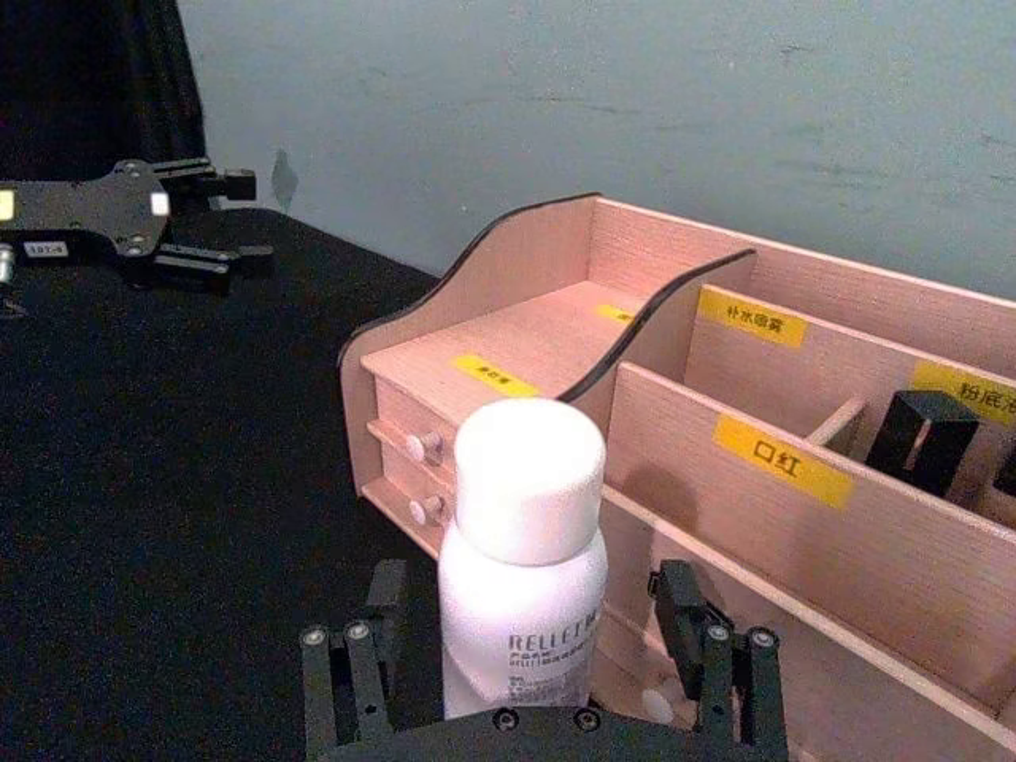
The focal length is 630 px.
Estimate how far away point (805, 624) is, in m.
0.168
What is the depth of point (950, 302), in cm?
26.2
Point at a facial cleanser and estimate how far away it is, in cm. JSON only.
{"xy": [523, 589], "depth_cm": 14.2}
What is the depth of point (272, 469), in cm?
36.0
